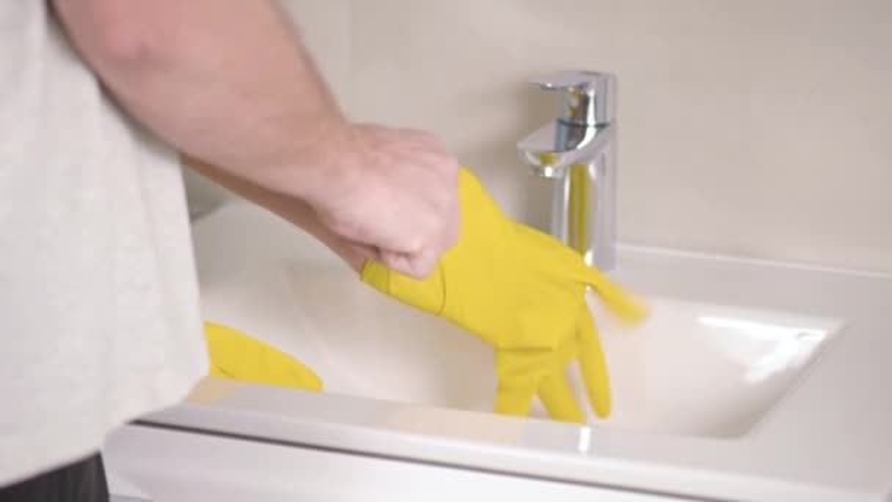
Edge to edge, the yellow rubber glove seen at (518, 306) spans 0.09 m.
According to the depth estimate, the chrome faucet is 1.62 m from the camera.
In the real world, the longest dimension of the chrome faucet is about 0.16 m.
